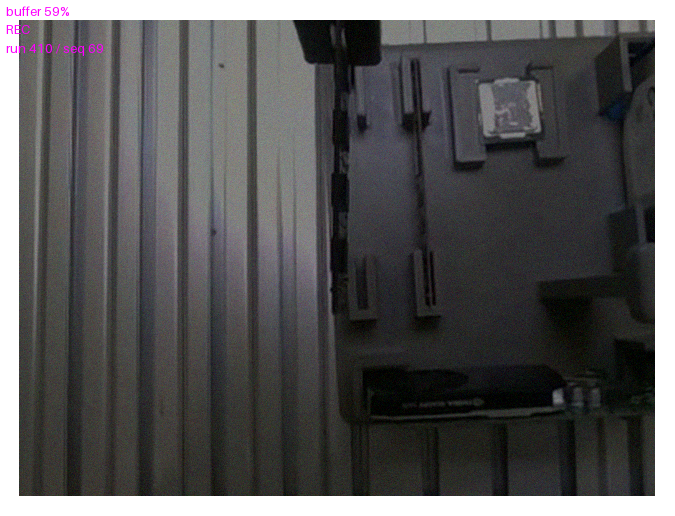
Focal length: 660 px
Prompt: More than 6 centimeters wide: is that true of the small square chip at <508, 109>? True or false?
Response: False

